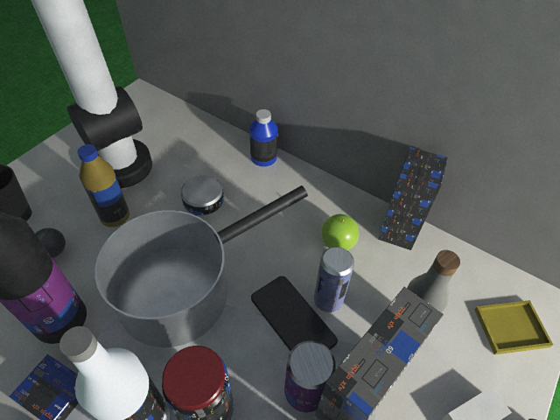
the depth at the spot at (405, 303)?
A: 56.2 centimeters
B: 111.8 centimeters
Answer:
A
Quick one: depth of the bottle seen at (102, 187)?
A: 79.3 centimeters
B: 120.7 centimeters
Answer:
A
How far is the block seen at (480, 408) located from the jar seen at (198, 385)?
A: 41.7 centimeters
B: 26.0 centimeters
Answer:
A
What's the depth of the block seen at (480, 408) in this frame?
A: 65.4 centimeters
B: 107.6 centimeters
Answer:
A
I need the depth offset of the can seen at (202, 195) relative to the jar seen at (198, 385), please.
A: 12.0 centimeters
B: 7.1 centimeters
C: 34.3 centimeters
D: 20.3 centimeters
Answer:
C
camera distance: the spot at (138, 135) less than the spot at (304, 58)?
A: No
B: Yes
Answer:
A
how far away is the spot at (137, 190) from the camera in this shot
A: 94.1 centimeters
B: 60.2 centimeters
Answer:
A
Please tell me the depth of the spot at (557, 200) as seen from the camera.
A: 70.5 centimeters
B: 98.8 centimeters
Answer:
A
